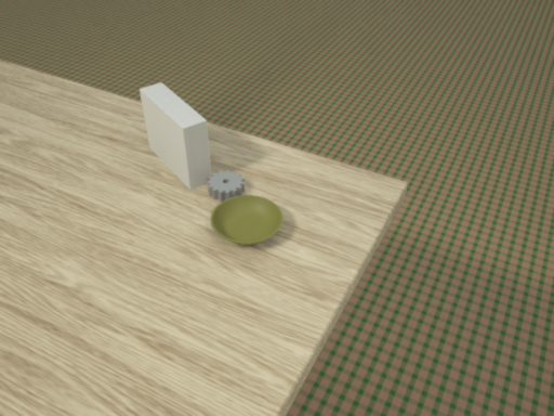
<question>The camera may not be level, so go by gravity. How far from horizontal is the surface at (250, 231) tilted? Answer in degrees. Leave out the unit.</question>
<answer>0</answer>
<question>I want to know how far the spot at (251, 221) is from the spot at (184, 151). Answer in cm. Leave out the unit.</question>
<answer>13</answer>
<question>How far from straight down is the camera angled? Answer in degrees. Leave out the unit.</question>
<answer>50</answer>
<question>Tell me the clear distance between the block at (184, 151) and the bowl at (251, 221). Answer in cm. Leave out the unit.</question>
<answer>7</answer>
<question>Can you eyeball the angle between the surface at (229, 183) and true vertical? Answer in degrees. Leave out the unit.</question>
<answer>87</answer>
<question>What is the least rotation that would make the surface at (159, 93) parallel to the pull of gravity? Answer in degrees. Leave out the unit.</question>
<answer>90</answer>
